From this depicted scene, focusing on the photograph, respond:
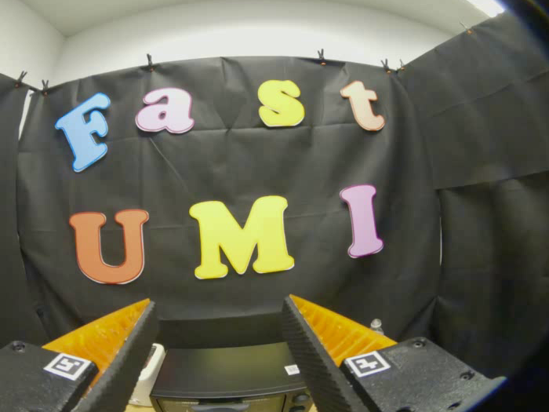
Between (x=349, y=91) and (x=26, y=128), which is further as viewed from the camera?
(x=349, y=91)

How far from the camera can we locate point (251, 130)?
0.96 metres

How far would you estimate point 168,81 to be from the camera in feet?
3.00

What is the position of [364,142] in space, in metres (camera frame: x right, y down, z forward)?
(0.426, -0.324, 1.079)

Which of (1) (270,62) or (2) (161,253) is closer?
(2) (161,253)

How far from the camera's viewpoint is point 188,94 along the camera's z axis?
0.92 m

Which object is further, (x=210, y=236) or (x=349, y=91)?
(x=349, y=91)

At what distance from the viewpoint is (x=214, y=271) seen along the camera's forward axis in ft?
2.70

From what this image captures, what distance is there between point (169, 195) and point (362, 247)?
0.78m

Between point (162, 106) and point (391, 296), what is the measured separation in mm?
1354

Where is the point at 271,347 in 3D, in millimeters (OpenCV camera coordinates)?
(17, 479, 641)

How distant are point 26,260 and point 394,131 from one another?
1.77 metres

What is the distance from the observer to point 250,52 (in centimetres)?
116.6

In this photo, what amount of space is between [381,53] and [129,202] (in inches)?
76.57

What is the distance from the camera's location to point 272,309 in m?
0.84

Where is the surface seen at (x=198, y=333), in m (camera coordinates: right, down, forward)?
(-0.242, 0.521, 0.759)

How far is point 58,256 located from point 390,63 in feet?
7.46

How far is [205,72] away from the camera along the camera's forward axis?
3.158 ft

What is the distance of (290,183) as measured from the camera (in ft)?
3.17

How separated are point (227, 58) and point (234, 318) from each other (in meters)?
1.29

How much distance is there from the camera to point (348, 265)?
944 mm
